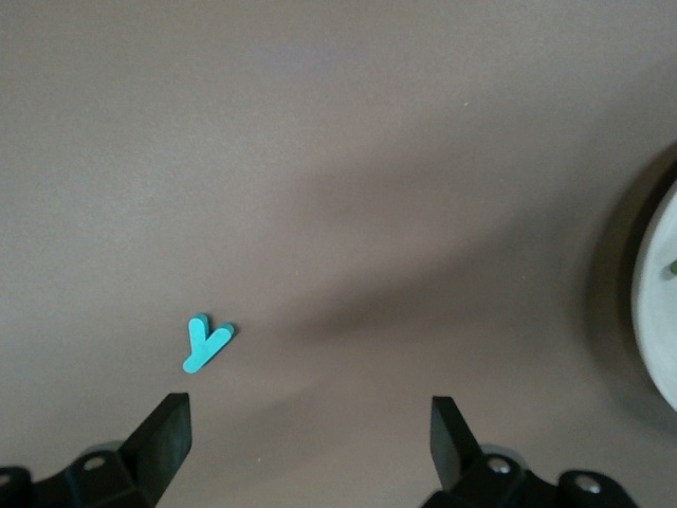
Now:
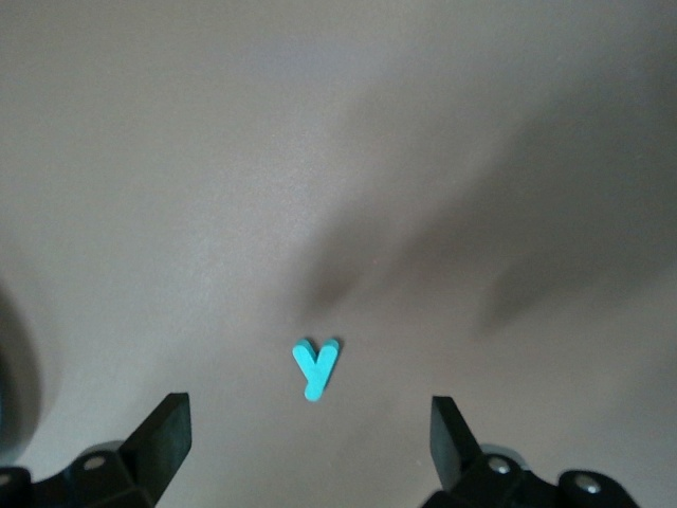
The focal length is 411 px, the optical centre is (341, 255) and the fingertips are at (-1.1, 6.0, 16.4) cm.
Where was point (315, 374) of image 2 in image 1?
[201, 350]
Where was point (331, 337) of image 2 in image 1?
[230, 321]
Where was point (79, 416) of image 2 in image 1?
out of view
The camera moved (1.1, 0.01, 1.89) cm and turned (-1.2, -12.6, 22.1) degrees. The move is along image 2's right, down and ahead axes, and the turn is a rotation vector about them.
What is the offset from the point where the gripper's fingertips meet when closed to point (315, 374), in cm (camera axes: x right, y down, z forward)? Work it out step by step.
Match in image 1: (201, 350)
Lens distortion: small
With the camera's turn undone = (201, 350) rotated by (1.2, 12.6, -22.1) degrees = (336, 365)
Parallax in x = 336 - 315 = 21 px
Pixels from centre = 336 - 341 = -5 px
Depth = (focal length * move right - pixels from centre * move ahead) / parallax = (411 * 1.1 - (-5) * 1.89) / 21 = (452.1 - (-9.45)) / 21 = 461.55 / 21 = 22.0 cm
Right of the camera = (x - centre x) * depth / focal length = (315 - 341) * 22.0 / 411 = -1.4 cm
Down from the camera = (y - centre y) * depth / focal length = (374 - 255) * 22.0 / 411 = 6.4 cm
Offset = (right, down, depth) - fingertips = (-1.4, 6.4, 22.0) - (-1.1, 6.0, 16.4) = (-0.3, 0.4, 5.6) cm
Would closing now pinch that exact spot? no
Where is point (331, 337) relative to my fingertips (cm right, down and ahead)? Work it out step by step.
Match in image 1: (230, 321)
Lens distortion: small
With the camera's turn undone = (230, 321) rotated by (1.2, 12.6, -22.1) degrees = (351, 330)
Parallax in x = 351 - 331 = 20 px
Pixels from centre = 351 - 341 = 10 px
Depth = (focal length * move right - pixels from centre * move ahead) / parallax = (411 * 1.1 - 10 * 1.89) / 20 = (452.1 - 18.9) / 20 = 433.2 / 20 = 21.7 cm
Right of the camera = (x - centre x) * depth / focal length = (331 - 341) * 21.7 / 411 = -0.5 cm
Down from the camera = (y - centre y) * depth / focal length = (337 - 255) * 21.7 / 411 = 4.3 cm
Offset = (right, down, depth) - fingertips = (-0.5, 4.3, 21.7) - (-1.1, 6.0, 16.4) = (0.6, -1.7, 5.3) cm
Would closing now pinch that exact spot? no
